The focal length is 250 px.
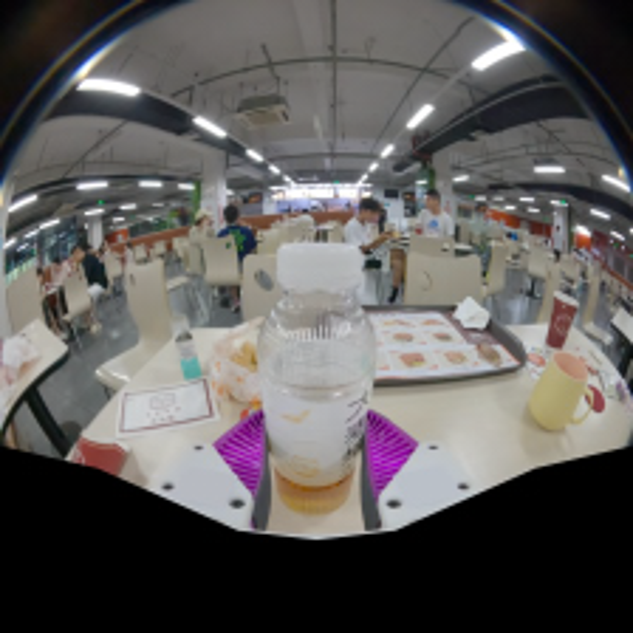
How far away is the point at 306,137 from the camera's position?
5.405 m

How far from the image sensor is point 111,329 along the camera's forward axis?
2446 mm

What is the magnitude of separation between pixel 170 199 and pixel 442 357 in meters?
8.761

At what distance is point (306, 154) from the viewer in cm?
656.6

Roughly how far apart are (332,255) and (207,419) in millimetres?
299

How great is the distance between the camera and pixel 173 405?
1.008 feet

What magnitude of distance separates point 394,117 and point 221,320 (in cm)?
557.0

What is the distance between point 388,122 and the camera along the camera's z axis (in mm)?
4374

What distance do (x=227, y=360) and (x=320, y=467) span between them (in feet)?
0.725

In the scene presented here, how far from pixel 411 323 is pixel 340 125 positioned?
6415mm

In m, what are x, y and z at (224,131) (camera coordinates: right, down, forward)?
(-1.727, -3.450, 3.389)

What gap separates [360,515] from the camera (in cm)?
16.7

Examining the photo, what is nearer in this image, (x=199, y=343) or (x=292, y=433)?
(x=292, y=433)

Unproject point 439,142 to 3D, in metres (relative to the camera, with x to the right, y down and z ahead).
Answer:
(2.999, -4.235, 4.322)

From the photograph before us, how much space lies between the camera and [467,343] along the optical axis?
428 millimetres

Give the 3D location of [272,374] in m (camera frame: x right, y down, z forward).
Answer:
(-0.018, 0.024, 0.097)

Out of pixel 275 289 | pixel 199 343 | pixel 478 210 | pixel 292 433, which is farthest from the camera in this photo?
pixel 478 210

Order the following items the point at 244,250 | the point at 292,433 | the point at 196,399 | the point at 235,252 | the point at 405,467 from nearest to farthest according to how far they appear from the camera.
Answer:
the point at 405,467
the point at 292,433
the point at 196,399
the point at 235,252
the point at 244,250

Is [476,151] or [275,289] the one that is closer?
[275,289]

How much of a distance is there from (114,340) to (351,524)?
10.228 ft

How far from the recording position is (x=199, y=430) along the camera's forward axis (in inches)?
10.58

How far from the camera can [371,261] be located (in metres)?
2.459

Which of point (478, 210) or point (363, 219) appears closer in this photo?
point (363, 219)
